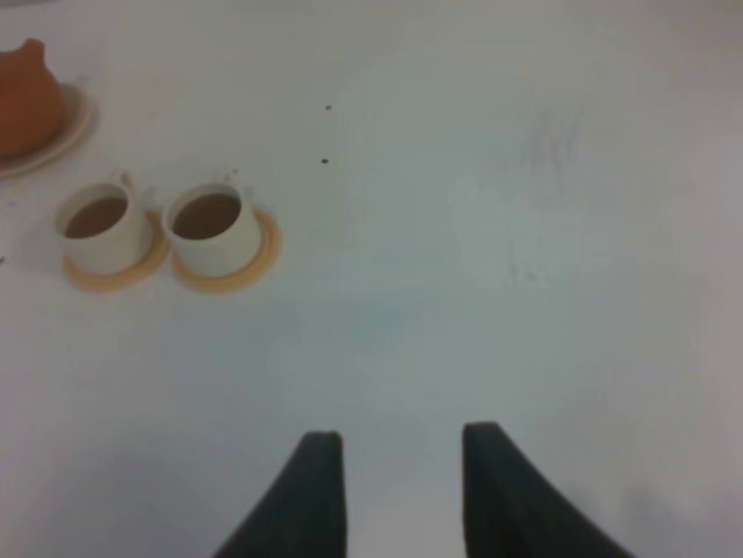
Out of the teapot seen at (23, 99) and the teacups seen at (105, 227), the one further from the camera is the teapot.
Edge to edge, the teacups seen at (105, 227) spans 5 centimeters.
